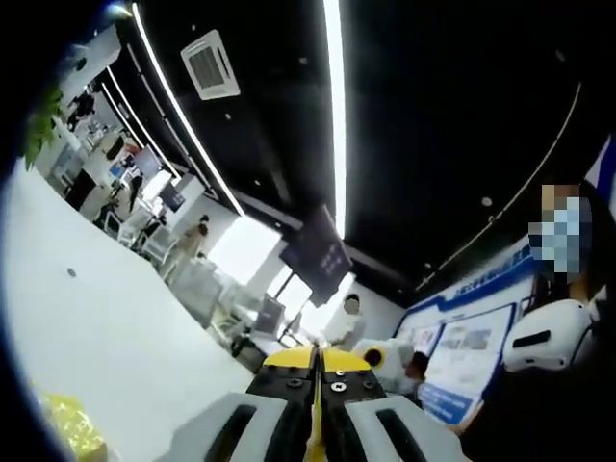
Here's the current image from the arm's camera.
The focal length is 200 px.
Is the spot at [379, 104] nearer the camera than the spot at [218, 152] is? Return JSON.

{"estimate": true}

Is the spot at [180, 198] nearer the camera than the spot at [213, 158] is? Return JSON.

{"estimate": true}

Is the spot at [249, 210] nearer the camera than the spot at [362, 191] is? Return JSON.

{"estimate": false}

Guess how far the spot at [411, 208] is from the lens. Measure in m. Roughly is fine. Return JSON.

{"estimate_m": 2.4}

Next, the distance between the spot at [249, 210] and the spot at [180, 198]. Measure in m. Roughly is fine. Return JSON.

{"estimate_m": 2.4}

